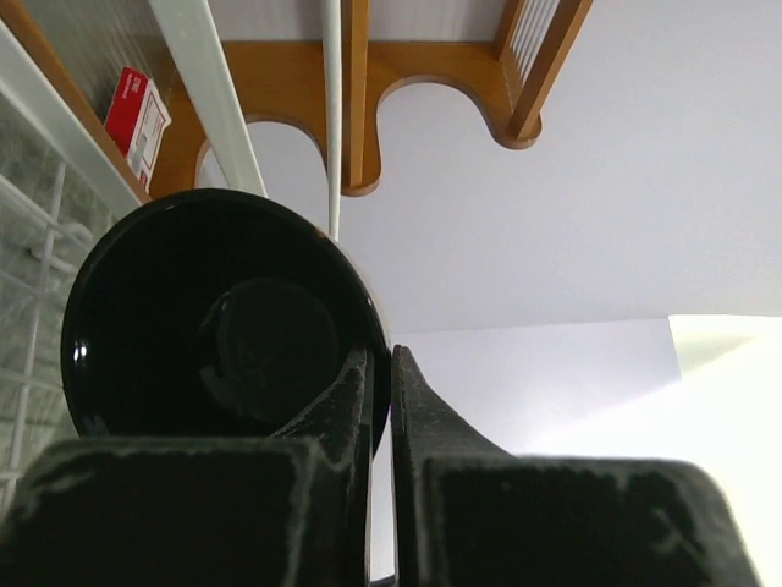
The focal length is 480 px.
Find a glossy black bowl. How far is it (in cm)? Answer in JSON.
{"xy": [215, 312], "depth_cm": 19.1}
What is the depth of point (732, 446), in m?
0.971
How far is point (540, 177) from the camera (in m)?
0.568
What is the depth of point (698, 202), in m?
0.631
